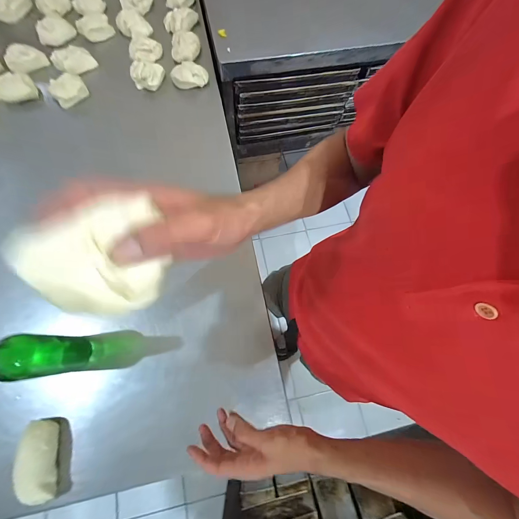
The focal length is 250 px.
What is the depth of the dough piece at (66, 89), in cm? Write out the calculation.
Edges: (53, 98), (82, 80)
True size: about 10.1 cm
Size in pixels = sqrt((82 - 53)^2 + (98 - 80)^2) = 34 px
Depth = focal length * true size / size in pixels = 250 * 10.1 / 34 = 74.3 cm
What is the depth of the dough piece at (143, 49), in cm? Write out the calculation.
Edges: (128, 49), (163, 49)
True size: about 10.9 cm
Size in pixels = 163 - 128 = 35 px
Depth = focal length * true size / size in pixels = 250 * 10.9 / 35 = 77.9 cm
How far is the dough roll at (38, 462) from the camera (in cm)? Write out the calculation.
Edges: (37, 420), (33, 505)
True size: about 15.8 cm
Size in pixels = sqrt((37 - 33)^2 + (505 - 420)^2) = 85 px
Depth = focal length * true size / size in pixels = 250 * 15.8 / 85 = 46.5 cm
